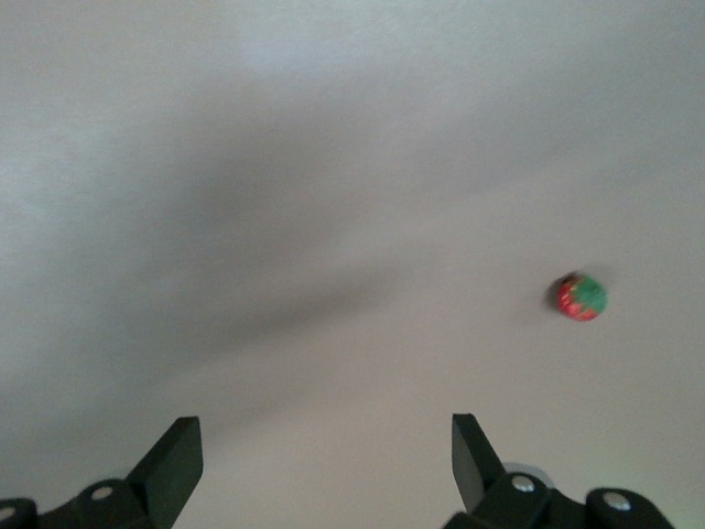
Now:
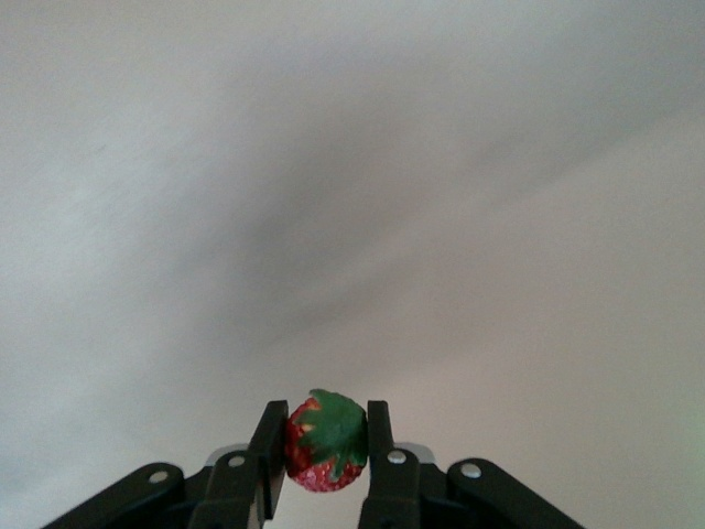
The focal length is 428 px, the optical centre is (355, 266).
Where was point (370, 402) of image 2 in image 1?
on the gripper
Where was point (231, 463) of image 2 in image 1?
on the gripper
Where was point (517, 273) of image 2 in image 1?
[323, 387]
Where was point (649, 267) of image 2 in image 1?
[429, 389]
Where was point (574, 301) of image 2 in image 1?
[372, 412]
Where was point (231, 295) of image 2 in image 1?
[53, 389]
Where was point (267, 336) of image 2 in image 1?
[89, 428]
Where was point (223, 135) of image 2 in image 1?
[55, 250]
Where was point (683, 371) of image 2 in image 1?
hidden
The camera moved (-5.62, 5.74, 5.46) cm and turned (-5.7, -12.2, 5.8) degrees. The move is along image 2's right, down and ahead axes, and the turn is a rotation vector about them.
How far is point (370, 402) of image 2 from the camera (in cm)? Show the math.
In image 1: it moves with the camera, so can't triangulate
Depth by eye ≈ 15.5 cm
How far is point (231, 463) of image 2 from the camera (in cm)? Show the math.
In image 1: it moves with the camera, so can't triangulate
Depth by eye ≈ 11.4 cm
